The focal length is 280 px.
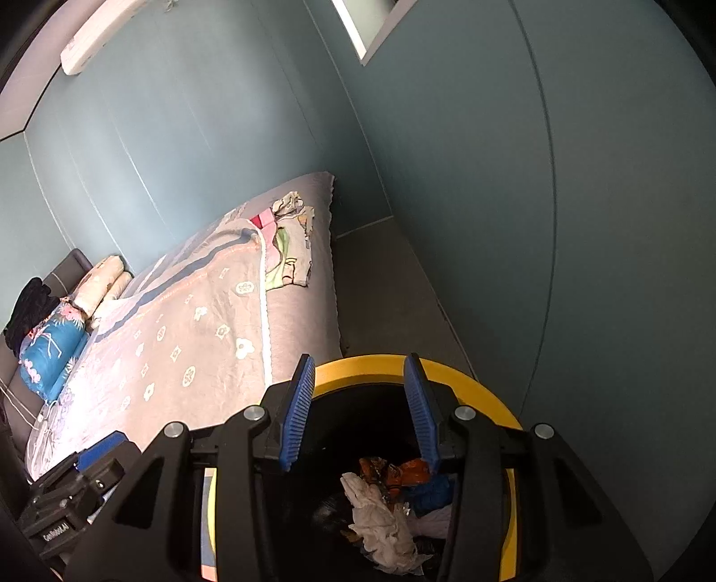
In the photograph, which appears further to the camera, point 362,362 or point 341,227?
point 341,227

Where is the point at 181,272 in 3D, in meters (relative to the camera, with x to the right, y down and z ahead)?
(-0.634, -0.062, 0.831)

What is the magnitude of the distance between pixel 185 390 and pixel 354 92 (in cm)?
131.9

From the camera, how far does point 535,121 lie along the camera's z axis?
0.144m

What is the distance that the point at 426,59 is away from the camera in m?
0.251

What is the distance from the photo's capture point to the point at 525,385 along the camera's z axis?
1.162 feet

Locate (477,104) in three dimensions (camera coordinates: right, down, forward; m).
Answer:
(0.118, -0.188, 0.212)

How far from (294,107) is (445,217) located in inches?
49.55

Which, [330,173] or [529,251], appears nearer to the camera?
[529,251]

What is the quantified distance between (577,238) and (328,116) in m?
1.536

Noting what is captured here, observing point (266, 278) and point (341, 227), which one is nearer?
point (266, 278)

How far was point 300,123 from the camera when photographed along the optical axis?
1.329 metres

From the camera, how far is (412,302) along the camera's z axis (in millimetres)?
1074

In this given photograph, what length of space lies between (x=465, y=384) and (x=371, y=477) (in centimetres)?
18.5

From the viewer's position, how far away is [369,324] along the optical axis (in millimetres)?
1075

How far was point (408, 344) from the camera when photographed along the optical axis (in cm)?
92.8

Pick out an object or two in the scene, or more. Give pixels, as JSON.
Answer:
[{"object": "yellow-rimmed bin", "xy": [455, 379]}]

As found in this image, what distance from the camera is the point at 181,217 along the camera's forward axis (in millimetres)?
1551
